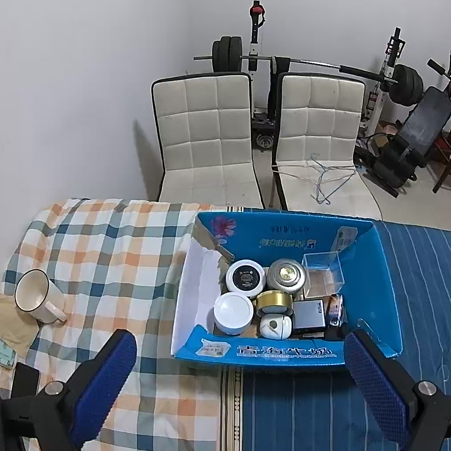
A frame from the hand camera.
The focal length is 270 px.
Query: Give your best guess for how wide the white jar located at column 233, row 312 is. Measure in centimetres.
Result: 6.7 cm
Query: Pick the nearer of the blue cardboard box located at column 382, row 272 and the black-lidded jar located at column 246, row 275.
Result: the blue cardboard box
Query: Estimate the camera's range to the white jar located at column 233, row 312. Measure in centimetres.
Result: 44.6 cm
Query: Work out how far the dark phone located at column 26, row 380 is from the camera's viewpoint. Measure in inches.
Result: 15.3 in
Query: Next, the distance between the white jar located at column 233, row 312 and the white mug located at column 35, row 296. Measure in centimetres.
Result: 40.7 cm
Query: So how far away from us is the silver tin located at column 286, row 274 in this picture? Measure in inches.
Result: 18.5 in
